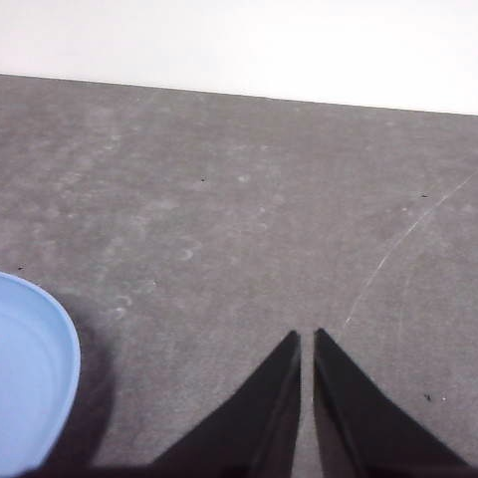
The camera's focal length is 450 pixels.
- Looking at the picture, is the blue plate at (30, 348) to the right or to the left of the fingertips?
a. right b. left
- b.
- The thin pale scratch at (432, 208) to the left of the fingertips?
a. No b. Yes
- a.
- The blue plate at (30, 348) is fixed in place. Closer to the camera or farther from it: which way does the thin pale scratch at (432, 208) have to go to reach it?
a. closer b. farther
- a.
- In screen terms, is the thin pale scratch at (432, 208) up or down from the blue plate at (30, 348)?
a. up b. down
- a.
